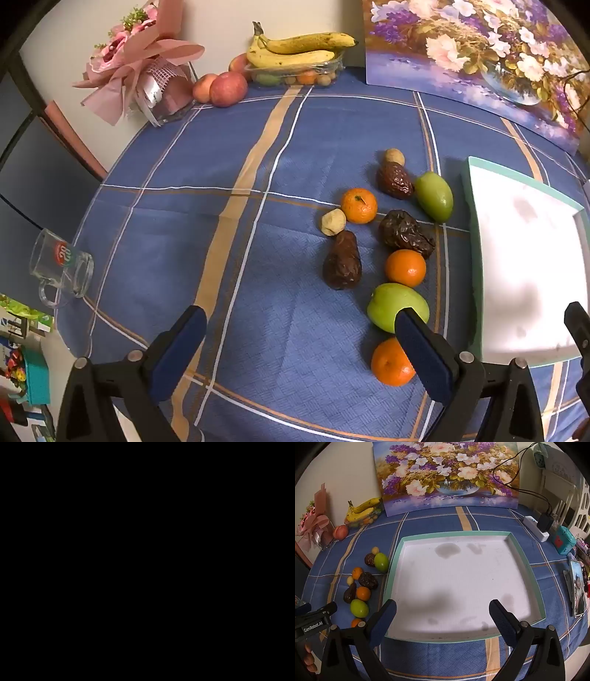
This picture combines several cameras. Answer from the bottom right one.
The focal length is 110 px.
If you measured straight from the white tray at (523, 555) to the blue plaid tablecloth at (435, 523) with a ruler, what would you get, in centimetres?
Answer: 26.6 centimetres.
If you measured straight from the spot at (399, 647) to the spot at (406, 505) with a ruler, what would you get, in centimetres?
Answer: 45.9 centimetres.
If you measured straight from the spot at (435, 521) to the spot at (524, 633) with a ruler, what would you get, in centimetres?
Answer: 35.3 centimetres.
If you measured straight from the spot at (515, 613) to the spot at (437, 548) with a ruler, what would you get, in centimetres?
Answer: 22.2 centimetres.
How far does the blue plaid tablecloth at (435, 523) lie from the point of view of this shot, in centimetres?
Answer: 33.1 centimetres.
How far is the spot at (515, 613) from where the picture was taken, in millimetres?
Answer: 168 millimetres.
